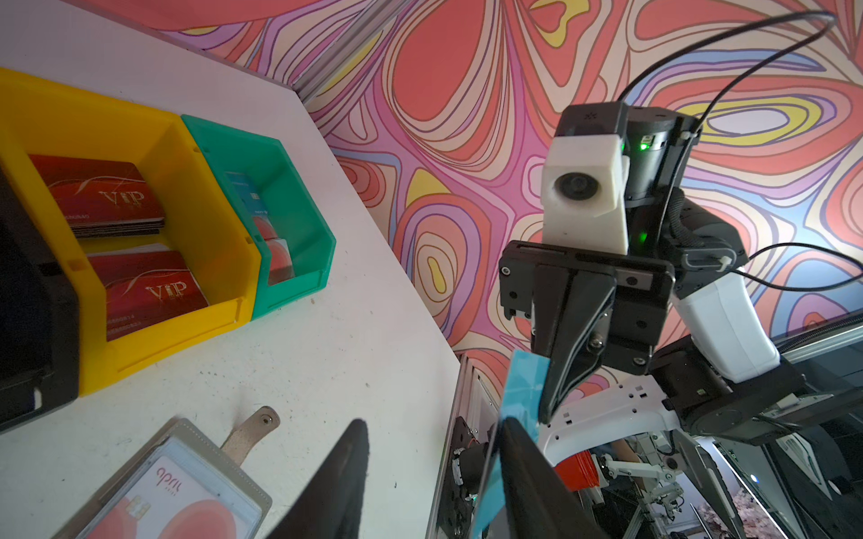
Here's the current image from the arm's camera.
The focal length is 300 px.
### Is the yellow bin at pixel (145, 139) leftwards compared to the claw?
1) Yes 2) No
1) Yes

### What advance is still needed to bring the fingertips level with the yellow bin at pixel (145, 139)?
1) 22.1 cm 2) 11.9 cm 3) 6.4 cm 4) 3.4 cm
1) 22.1 cm

